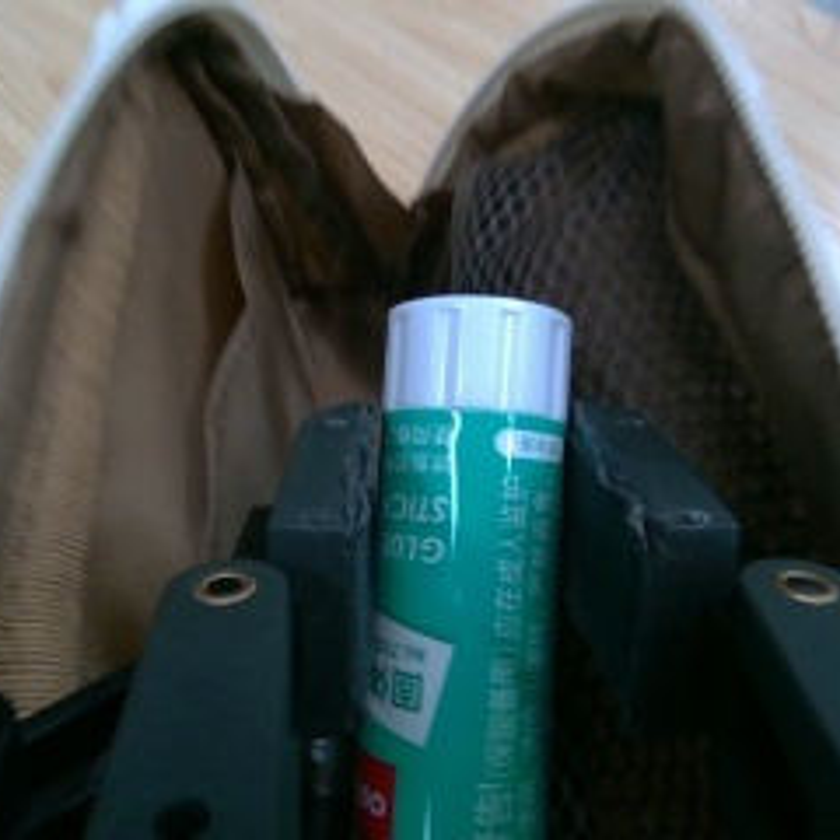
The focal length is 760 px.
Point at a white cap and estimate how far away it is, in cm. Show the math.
Location: (477, 355)
Opposite edges: (475, 406), (482, 294)
Size in pixels = √((482 − 475)² + (406 − 294)²) = 112 px
Actual size ≈ 1.3 cm
Depth = focal length × actual size ÷ size in pixels = 760 × 1.3 ÷ 112 = 8.8 cm
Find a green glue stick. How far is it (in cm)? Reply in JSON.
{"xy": [463, 579], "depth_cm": 8.6}
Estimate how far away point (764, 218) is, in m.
0.08
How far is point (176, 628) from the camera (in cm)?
6.2
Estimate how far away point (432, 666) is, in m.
0.09
